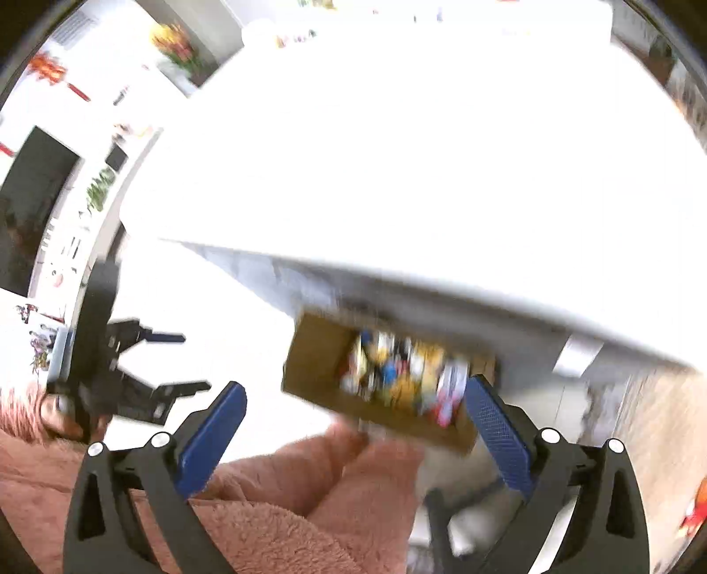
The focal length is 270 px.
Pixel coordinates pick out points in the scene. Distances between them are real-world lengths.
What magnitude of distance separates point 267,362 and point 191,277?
2.241 ft

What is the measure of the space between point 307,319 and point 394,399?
0.317 m

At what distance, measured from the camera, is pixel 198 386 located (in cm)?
20.8

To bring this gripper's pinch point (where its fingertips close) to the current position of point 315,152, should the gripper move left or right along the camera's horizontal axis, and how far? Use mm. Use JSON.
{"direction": "left", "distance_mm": 30}

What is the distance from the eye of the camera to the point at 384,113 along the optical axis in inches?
6.51

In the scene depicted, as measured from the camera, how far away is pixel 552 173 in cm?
11.9

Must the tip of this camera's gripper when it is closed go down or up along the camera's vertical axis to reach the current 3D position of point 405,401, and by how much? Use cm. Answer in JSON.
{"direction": "down", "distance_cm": 21.3}

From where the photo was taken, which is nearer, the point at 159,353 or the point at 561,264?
the point at 561,264

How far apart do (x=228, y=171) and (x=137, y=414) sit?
0.215 m

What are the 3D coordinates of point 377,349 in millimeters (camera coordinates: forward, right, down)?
(721, 56, 116)

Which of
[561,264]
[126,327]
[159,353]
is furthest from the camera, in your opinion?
[159,353]

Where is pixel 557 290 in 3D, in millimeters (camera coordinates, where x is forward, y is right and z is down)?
(106, 98, -8)

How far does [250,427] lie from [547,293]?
1.110 meters

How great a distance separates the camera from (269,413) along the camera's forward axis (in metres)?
0.946

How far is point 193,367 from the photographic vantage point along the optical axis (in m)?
1.104

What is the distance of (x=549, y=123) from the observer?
127mm

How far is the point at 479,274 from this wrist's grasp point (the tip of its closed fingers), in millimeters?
77

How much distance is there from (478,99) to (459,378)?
616mm

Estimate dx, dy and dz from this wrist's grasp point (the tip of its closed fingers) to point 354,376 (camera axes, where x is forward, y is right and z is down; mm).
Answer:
(596, -8, 156)

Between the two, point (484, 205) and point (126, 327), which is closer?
point (484, 205)

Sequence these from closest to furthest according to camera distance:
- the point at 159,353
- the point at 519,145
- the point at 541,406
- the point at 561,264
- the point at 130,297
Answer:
the point at 561,264 → the point at 519,145 → the point at 541,406 → the point at 159,353 → the point at 130,297

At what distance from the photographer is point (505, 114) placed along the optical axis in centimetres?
13.8

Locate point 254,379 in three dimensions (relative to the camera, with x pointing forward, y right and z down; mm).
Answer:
(996, -404, 292)

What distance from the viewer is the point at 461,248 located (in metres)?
0.126

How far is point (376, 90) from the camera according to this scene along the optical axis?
177 mm

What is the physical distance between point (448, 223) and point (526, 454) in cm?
11.2
